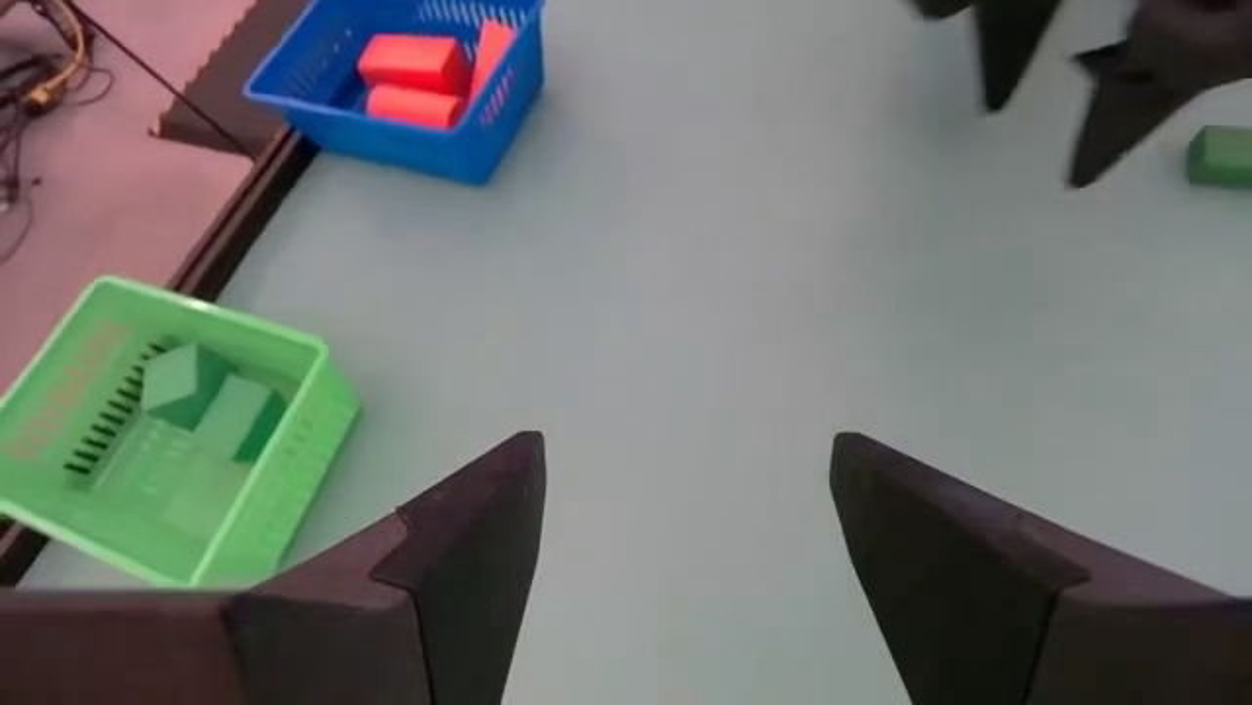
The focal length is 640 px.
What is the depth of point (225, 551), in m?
0.256
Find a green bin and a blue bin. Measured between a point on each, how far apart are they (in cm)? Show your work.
Green bin: pixel (169, 431), depth ≈ 34.5 cm
Blue bin: pixel (402, 89), depth ≈ 39.4 cm
Offset in the image plane ≈ 23.6 cm
Depth offset = 39.4 − 34.5 = 4.9 cm
Total distance = √(offset in the image plane² + depth offset²) = √(23.6² + 4.9²) = 24.1 cm
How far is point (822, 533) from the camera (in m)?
0.270
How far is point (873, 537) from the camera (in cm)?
9.2
